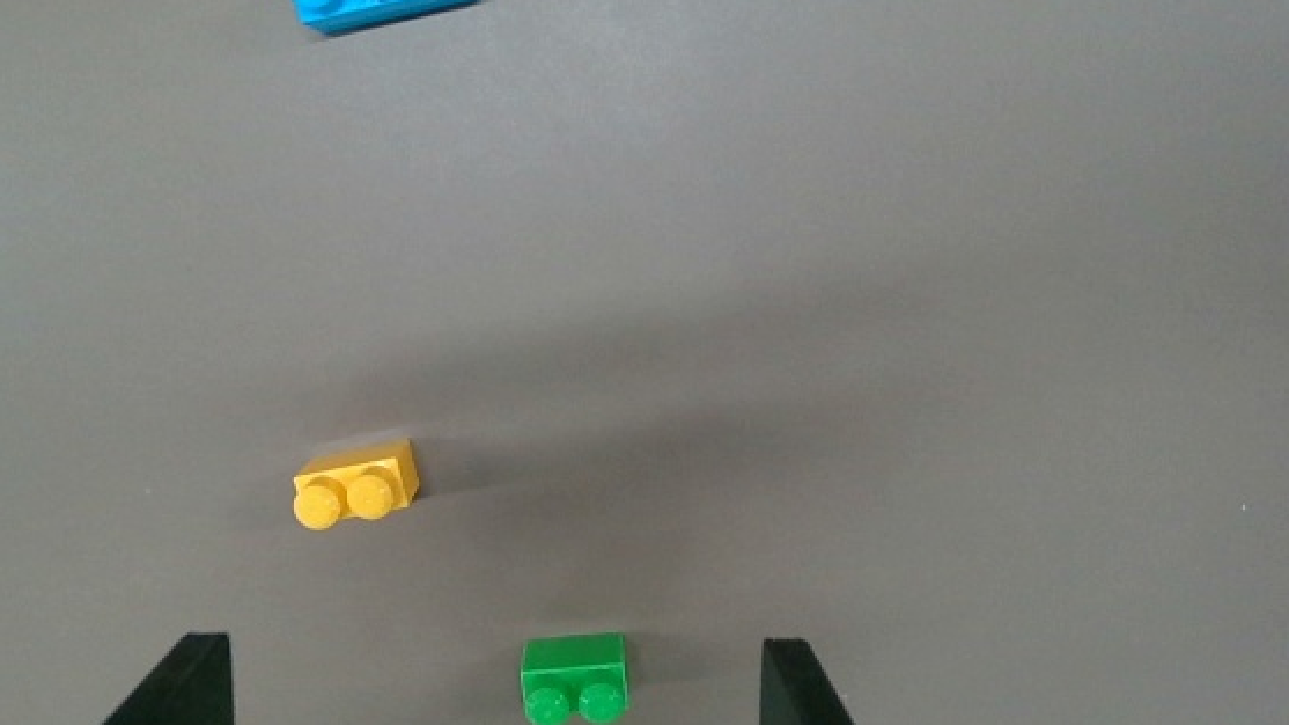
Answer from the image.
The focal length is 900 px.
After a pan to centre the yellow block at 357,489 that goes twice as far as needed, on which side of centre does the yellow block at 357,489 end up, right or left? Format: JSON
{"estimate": "right"}
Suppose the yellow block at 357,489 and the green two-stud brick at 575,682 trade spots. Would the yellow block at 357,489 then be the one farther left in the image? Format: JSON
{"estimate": "no"}
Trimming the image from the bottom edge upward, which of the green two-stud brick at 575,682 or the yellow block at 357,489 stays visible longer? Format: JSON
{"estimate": "the yellow block"}
